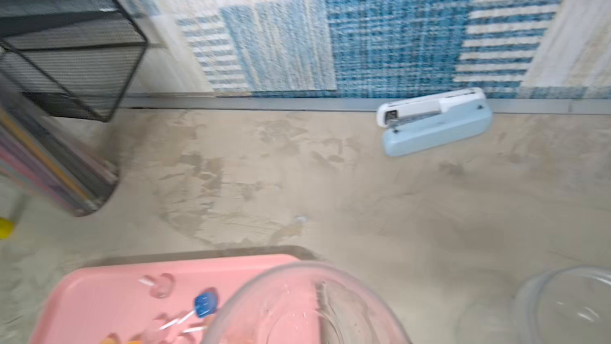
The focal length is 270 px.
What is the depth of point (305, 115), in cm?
36.0
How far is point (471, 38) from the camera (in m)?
0.288
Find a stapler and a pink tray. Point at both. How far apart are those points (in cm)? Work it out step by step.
Stapler: at (426, 121), depth ≈ 28.1 cm
Pink tray: at (101, 301), depth ≈ 30.0 cm
Offset across the image ≈ 39.1 cm
Depth offset = 30.0 − 28.1 = 1.9 cm
Total distance = √(offset across the image² + depth offset²) = √(39.1² + 1.9²) = 39.1 cm
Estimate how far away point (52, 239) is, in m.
0.367
